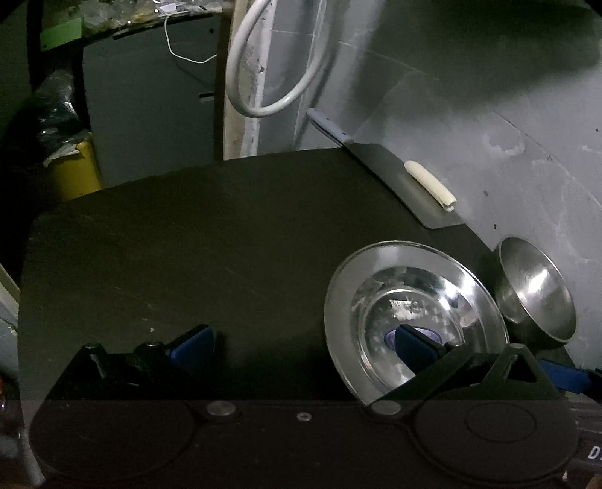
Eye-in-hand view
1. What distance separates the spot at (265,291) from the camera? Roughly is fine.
It's about 20cm away.
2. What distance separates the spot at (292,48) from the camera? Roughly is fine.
It's about 41cm away.
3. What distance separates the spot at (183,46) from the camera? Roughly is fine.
It's about 56cm away.
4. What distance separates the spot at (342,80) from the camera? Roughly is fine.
It's about 41cm away.
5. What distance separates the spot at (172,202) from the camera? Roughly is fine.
It's about 25cm away.
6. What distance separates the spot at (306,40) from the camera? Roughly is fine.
It's about 40cm away.
